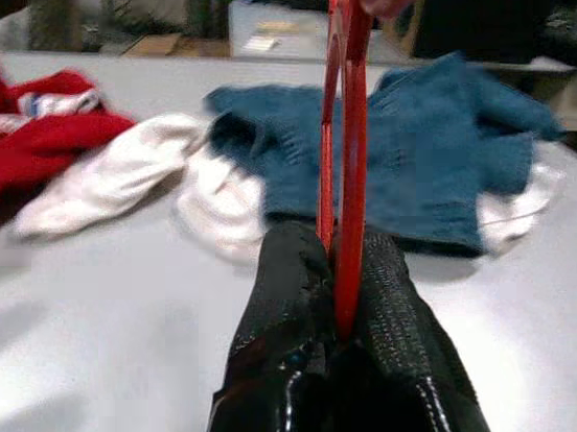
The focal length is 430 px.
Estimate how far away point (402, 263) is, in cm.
7.5
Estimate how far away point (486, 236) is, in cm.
31.6
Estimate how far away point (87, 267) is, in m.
0.279
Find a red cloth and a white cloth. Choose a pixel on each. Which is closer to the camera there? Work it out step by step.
Red cloth: at (7, 169), depth ≈ 29.7 cm
White cloth: at (107, 182), depth ≈ 32.8 cm
Comparison: 29.7 < 32.8
Closer to the camera: red cloth
